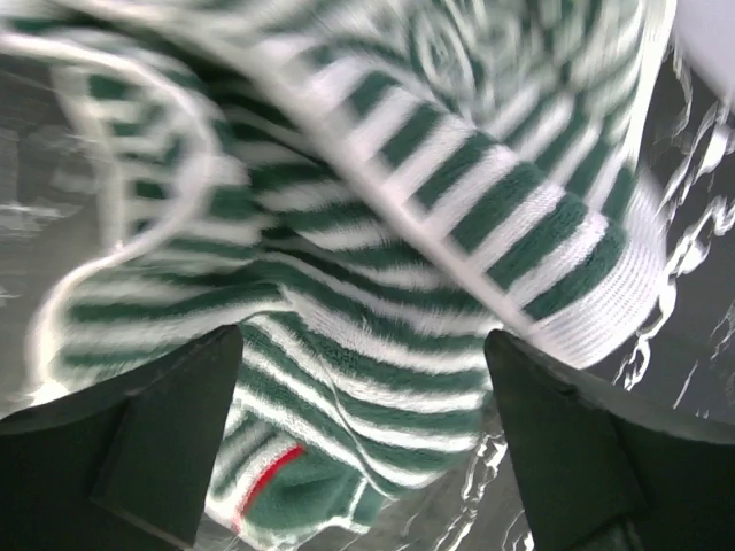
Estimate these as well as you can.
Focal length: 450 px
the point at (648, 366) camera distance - 0.274m
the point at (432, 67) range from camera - 0.189m
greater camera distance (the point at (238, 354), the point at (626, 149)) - The point at (626, 149)
